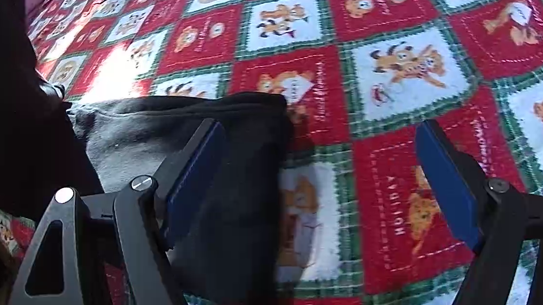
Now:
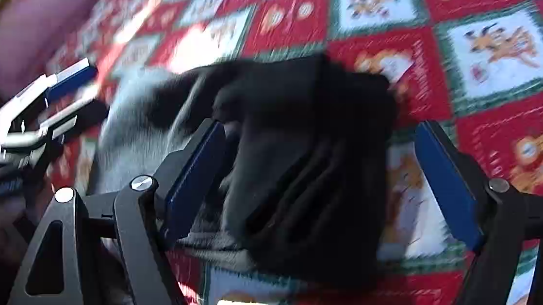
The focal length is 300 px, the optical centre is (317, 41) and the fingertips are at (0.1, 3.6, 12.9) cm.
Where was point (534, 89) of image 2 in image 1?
[438, 111]
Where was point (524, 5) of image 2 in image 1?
[437, 21]
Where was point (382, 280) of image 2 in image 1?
[280, 302]
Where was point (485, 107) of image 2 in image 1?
[384, 130]
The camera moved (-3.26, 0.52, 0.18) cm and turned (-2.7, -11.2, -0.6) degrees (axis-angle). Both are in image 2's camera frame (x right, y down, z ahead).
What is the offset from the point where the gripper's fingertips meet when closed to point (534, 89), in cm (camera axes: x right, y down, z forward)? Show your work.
In image 1: (438, 111)
Lens distortion: too large to triangulate
Depth ≈ 15.5 cm
Right of the camera ≈ 14.0 cm
Down from the camera ≈ 3.1 cm
Offset = (right, down, depth) − fingertips = (14.0, 3.1, 15.5) − (0.1, 3.6, 12.9) = (13.9, -0.5, 2.6) cm
Between the fingers? no
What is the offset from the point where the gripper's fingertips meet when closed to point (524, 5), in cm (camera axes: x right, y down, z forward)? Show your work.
In image 1: (437, 21)
Lens distortion: too large to triangulate
Depth ≈ 21.4 cm
Right of the camera ≈ 18.0 cm
Down from the camera ≈ -3.2 cm
Offset = (right, down, depth) − fingertips = (18.0, -3.2, 21.4) − (0.1, 3.6, 12.9) = (17.9, -6.8, 8.5) cm
Between the fingers? no
